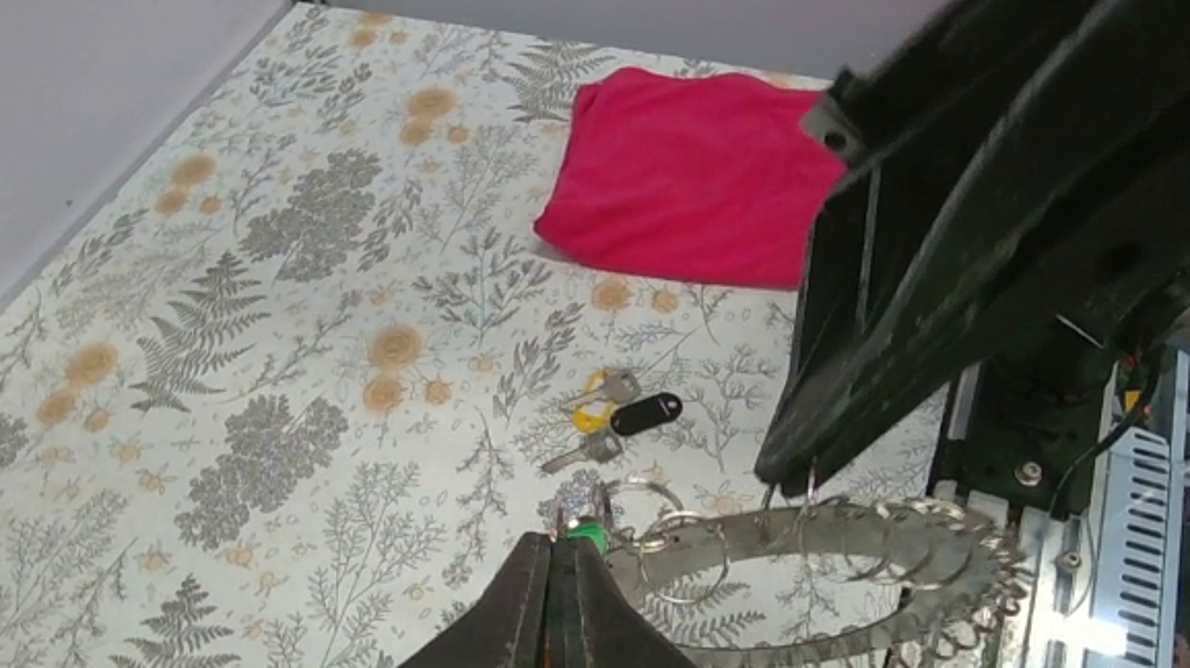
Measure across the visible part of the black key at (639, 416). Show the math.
True size ≈ 5.0 cm
Edges: (609, 427), (681, 402)
Size in the image = sqrt((681 - 609)^2 + (427 - 402)^2) = 76 px
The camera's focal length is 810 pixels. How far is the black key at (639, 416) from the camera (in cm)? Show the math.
Distance from the camera = focal length * true size / size in the image = 810 * 5.0 / 76 = 53.3 cm
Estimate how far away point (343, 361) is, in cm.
57.6
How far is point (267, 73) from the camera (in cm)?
77.7
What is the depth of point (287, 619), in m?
0.477
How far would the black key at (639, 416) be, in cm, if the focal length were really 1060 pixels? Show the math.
Distance from the camera = focal length * true size / size in the image = 1060 * 5.0 / 76 = 69.7 cm
